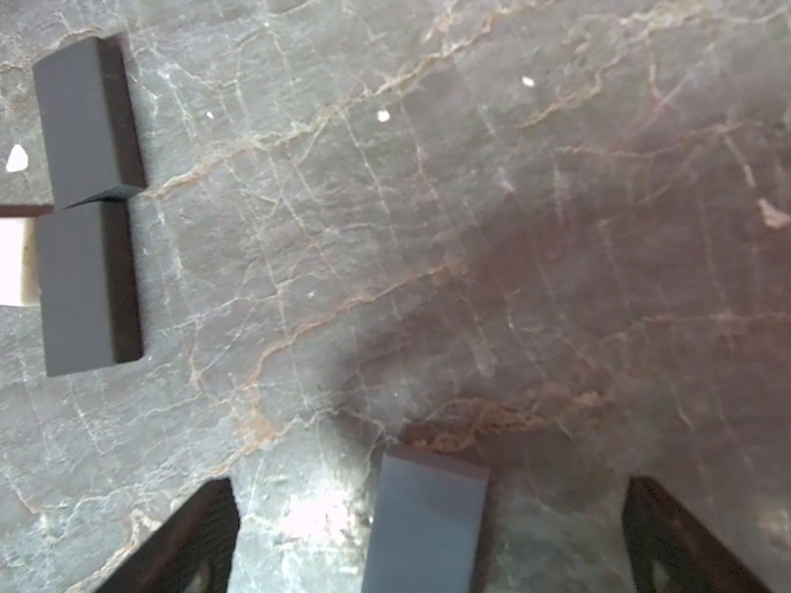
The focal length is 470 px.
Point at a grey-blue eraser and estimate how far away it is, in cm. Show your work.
Pixel: (430, 488)
Opposite edges: (368, 553), (473, 570)
Apparent size = √((473 − 368)² + (570 − 553)²) = 106 px
Physical size ≈ 2.4 cm
Depth = focal length × physical size ÷ apparent size = 470 × 2.4 ÷ 106 = 10.6 cm
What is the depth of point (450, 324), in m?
0.12
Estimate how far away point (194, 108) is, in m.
0.14
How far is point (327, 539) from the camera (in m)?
0.12
